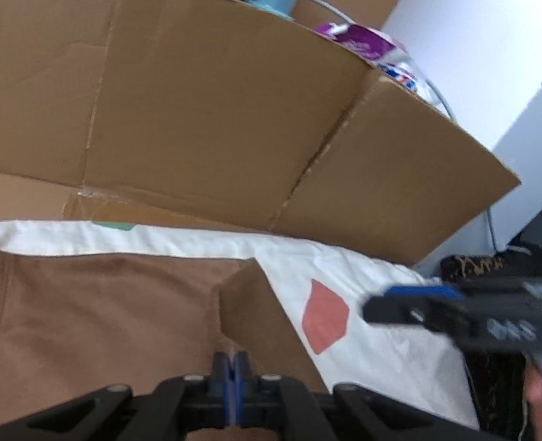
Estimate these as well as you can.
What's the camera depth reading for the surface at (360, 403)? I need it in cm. Close to 7.7 cm.
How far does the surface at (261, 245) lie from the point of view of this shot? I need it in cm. That's 33.4 cm.
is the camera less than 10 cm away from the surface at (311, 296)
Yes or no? no
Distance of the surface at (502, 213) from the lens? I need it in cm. The surface at (502, 213) sits about 43.5 cm away.
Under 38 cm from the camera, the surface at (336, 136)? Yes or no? yes
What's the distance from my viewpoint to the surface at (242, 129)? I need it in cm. About 30.9 cm.
